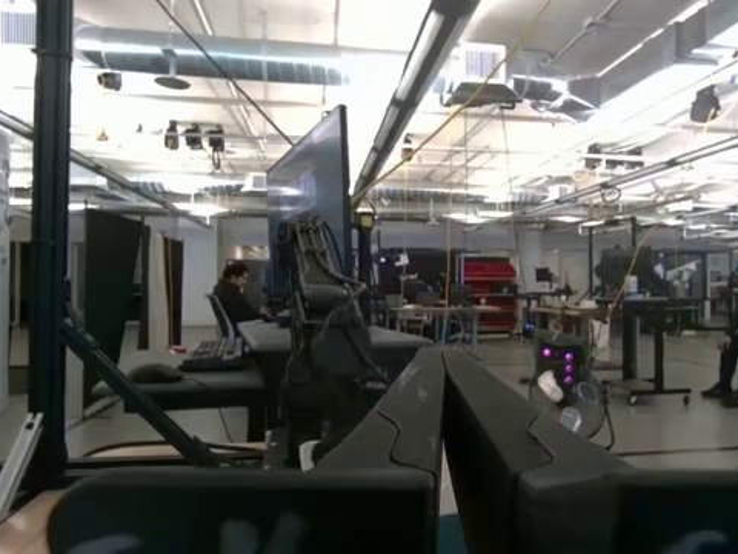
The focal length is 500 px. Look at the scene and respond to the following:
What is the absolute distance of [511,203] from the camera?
4987 mm

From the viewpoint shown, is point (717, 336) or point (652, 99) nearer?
point (652, 99)

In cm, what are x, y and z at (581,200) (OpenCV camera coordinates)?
(217.4, -77.7, 498.5)

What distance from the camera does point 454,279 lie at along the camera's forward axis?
15.979 feet

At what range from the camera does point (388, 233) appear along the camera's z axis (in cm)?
493.4

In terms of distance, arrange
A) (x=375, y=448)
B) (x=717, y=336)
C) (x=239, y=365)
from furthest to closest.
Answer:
(x=717, y=336) > (x=239, y=365) > (x=375, y=448)

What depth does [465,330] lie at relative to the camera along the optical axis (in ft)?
15.807

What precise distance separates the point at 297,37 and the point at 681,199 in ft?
13.044

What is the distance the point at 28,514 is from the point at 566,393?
333.2cm

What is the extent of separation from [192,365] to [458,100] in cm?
332.0

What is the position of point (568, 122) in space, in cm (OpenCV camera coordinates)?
(197.0, -152.7, 483.3)

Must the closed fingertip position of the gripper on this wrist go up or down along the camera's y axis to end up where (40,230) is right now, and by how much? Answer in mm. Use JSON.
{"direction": "up", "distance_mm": 84}

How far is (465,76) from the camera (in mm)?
3646

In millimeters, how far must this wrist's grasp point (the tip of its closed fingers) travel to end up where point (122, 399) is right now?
725

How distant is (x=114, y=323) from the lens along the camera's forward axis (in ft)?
12.149

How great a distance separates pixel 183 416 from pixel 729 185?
222.68 inches

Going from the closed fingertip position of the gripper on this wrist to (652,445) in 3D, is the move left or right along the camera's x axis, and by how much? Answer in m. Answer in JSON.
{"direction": "right", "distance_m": 1.868}

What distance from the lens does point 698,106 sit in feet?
13.076

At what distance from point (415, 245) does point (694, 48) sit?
2722 millimetres

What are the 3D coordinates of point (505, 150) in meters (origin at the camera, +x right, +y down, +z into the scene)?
(1.336, -1.243, 4.831)

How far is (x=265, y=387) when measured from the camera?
1.122m

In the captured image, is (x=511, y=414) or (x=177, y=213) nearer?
(x=511, y=414)

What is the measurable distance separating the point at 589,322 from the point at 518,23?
2.590m

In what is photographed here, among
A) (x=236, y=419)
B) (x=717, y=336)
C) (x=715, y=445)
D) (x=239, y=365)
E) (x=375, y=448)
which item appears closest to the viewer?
(x=375, y=448)

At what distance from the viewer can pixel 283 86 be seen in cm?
427.3

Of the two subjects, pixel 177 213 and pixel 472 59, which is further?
pixel 177 213

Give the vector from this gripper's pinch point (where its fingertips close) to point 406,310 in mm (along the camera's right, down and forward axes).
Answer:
(350, 297, 4668)
